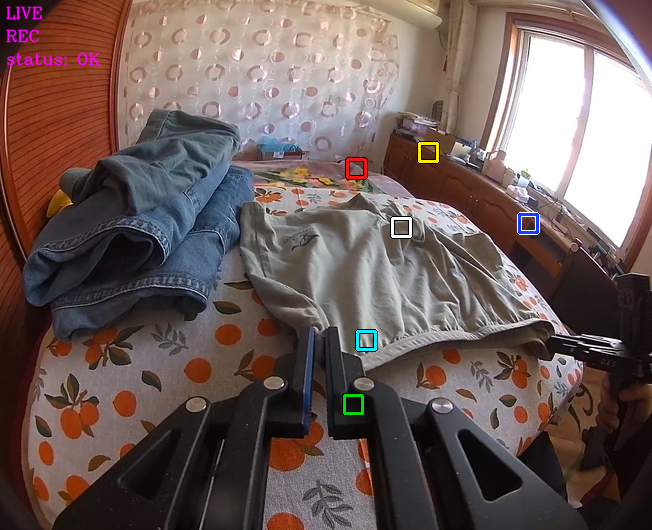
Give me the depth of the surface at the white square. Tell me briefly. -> 30.7 centimetres, roughly.
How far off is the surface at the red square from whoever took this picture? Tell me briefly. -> Around 142.8 centimetres.
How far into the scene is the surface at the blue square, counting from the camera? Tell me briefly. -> 101.0 centimetres from the camera.
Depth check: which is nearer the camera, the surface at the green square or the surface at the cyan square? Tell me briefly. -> The surface at the green square.
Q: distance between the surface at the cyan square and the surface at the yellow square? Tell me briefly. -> Close to 197.9 centimetres.
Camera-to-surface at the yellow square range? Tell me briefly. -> Somewhere near 167.6 centimetres.
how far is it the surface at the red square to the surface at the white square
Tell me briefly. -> About 127.0 centimetres apart.
